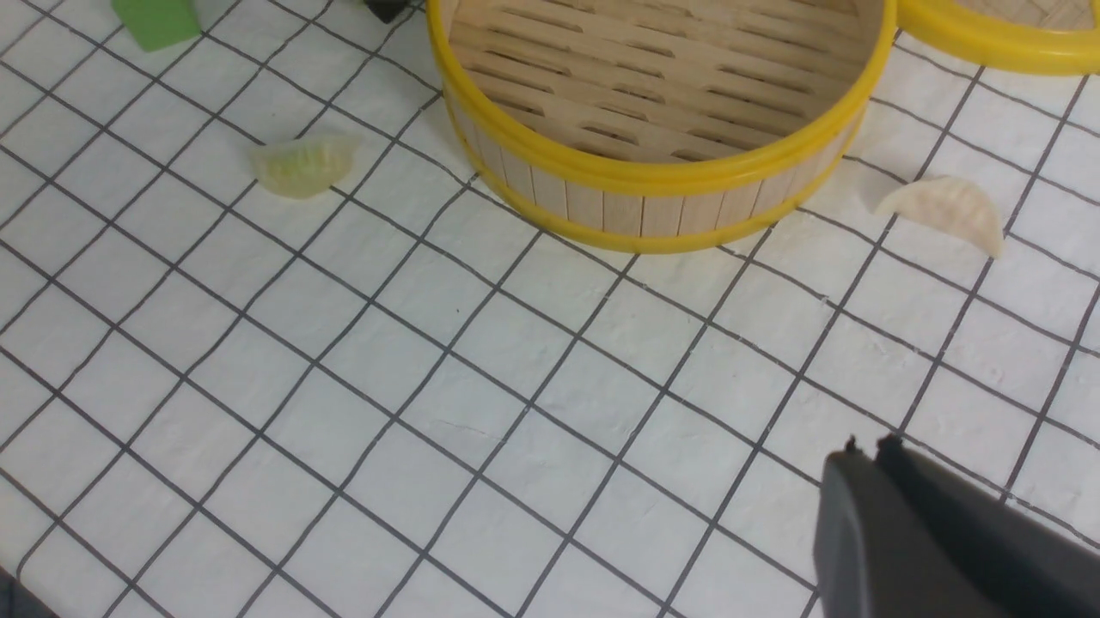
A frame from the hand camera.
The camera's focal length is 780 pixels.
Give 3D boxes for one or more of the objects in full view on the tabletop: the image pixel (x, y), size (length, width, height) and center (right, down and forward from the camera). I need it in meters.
white dumpling: [956, 207]; [0.057, 0.020, 0.024]; [0.189, -0.046, 0.370] m
pale green dumpling: [301, 168]; [0.055, 0.031, 0.020]; [-0.127, -0.079, 0.414] m

